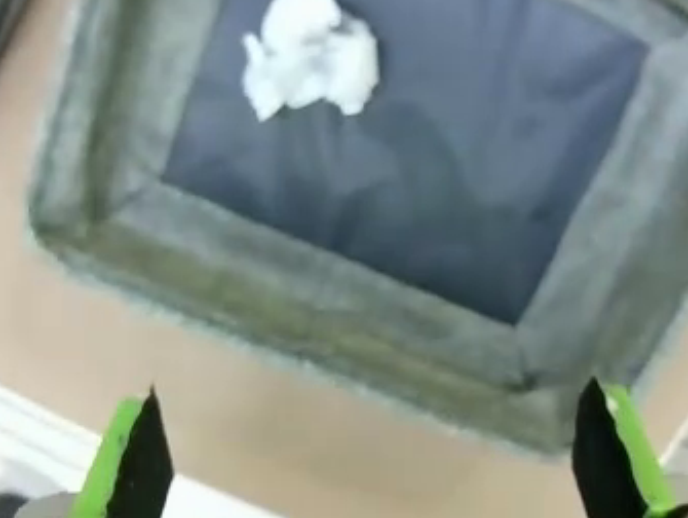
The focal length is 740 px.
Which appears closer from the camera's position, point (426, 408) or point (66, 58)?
point (66, 58)

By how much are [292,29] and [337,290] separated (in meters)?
0.142

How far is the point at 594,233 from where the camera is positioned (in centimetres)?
37.6

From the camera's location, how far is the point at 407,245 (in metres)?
0.385

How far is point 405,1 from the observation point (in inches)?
13.55

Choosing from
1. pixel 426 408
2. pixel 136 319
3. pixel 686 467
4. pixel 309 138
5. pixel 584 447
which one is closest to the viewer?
pixel 584 447

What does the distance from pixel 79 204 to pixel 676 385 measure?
1.119 feet

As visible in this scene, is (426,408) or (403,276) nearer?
(426,408)

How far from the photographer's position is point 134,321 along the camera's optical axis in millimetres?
409

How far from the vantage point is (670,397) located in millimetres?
413

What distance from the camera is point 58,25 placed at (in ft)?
1.169

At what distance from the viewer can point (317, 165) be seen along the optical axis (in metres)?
0.372

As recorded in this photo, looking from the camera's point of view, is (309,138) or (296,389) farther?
(296,389)

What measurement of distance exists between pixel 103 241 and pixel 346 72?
0.455 ft

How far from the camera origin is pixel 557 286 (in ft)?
1.267

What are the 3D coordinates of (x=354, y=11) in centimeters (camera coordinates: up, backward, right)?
(11.7, -34.6, 0.5)

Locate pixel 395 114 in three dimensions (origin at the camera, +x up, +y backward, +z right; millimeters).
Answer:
(70, -363, 25)

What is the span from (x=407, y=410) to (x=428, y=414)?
10mm

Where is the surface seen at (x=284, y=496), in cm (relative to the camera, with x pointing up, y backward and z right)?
(-14.4, -44.3, -3.5)

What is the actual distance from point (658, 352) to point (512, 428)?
7.8 centimetres

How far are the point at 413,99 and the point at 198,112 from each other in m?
0.106

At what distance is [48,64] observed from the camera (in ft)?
1.192

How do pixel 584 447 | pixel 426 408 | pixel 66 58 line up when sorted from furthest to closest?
pixel 426 408
pixel 66 58
pixel 584 447
